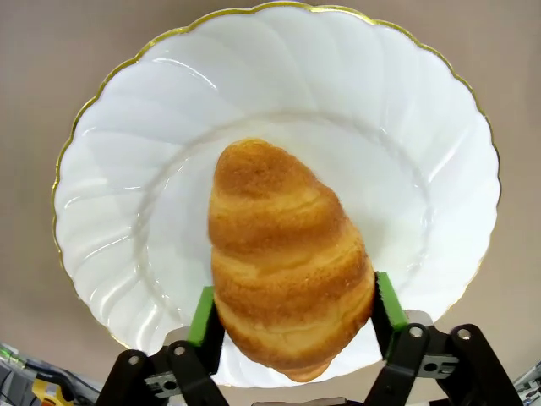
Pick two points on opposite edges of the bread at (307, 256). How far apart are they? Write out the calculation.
True size: about 5.9 cm
Endpoints: (211, 265), (365, 252)
Apparent size = sqrt((365 - 211)^2 + (265 - 252)^2) = 155 px
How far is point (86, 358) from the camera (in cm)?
20.3
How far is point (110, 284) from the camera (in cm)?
13.8
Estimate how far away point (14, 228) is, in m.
0.131
